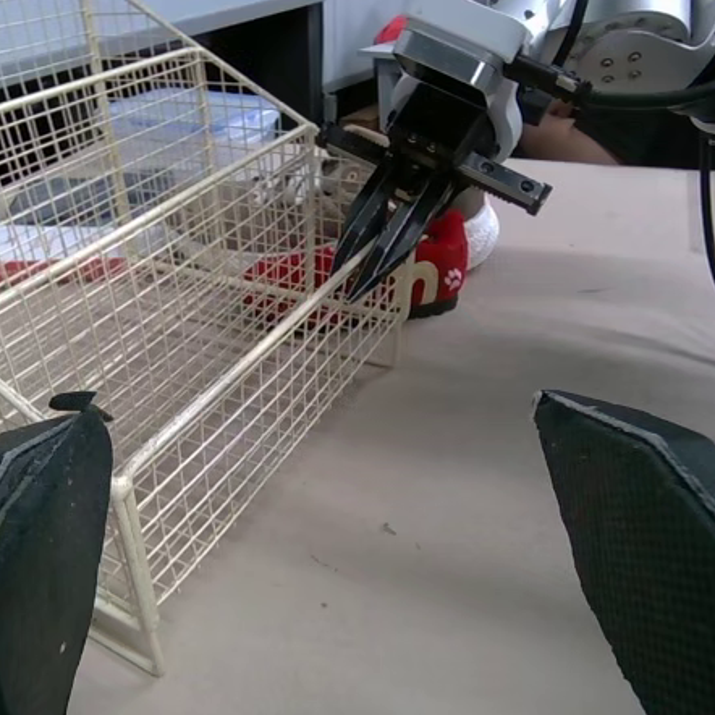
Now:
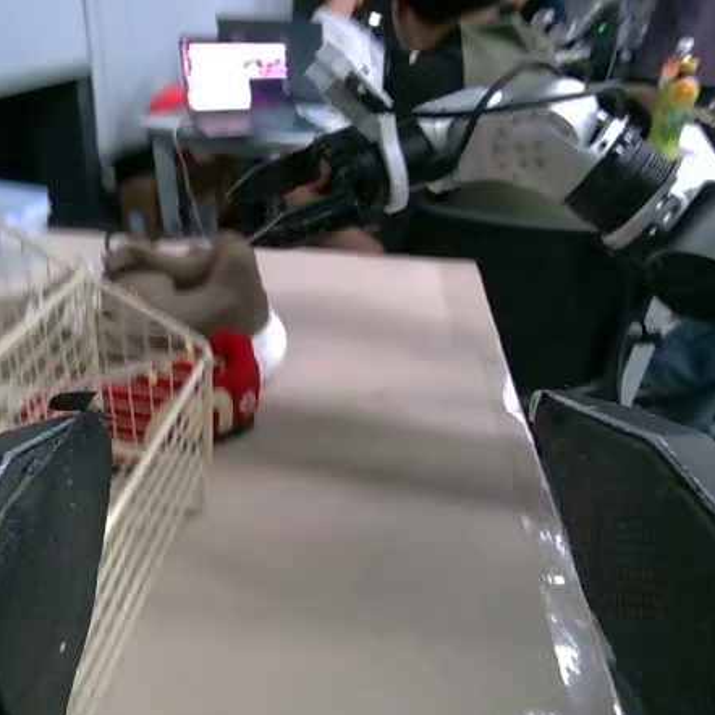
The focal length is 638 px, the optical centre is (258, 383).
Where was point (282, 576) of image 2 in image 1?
[467, 424]
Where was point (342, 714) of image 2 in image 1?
[511, 534]
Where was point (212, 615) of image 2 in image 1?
[396, 443]
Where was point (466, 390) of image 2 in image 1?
[698, 292]
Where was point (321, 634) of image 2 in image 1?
[499, 473]
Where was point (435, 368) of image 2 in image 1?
[664, 269]
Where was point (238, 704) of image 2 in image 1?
[412, 511]
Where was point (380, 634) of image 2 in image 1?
hidden
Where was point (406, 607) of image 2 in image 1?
hidden
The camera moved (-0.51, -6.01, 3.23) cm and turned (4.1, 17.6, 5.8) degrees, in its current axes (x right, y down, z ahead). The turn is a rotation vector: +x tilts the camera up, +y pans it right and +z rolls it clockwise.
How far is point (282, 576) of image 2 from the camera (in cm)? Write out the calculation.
Match in image 1: (467, 424)
Lens distortion: small
Corrected for the turn = (467, 424) rotated by (-4.1, -17.6, -5.8) degrees = (270, 456)
Parallax in y = 456 - 576 = -120 px
Pixels from centre = 456 - 383 = 73 px
Depth = (focal length * move down - pixels from centre * move ahead) / parallax = (638 * (-6.01) - 73 * 3.23) / (-120) = (-3834.38 - 235.79) / (-120) = -4070.17 / (-120) = 33.9 cm
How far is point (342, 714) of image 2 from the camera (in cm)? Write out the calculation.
Match in image 1: (511, 534)
Lens distortion: small
Corrected for the turn = (511, 534) rotated by (-4.1, -17.6, -5.8) degrees = (321, 555)
Parallax in y = 555 - 714 = -159 px
Pixels from centre = 555 - 383 = 172 px
Depth = (focal length * move down - pixels from centre * move ahead) / parallax = (638 * (-6.01) - 172 * 3.23) / (-159) = (-3834.38 - 555.56) / (-159) = -4389.94 / (-159) = 27.6 cm
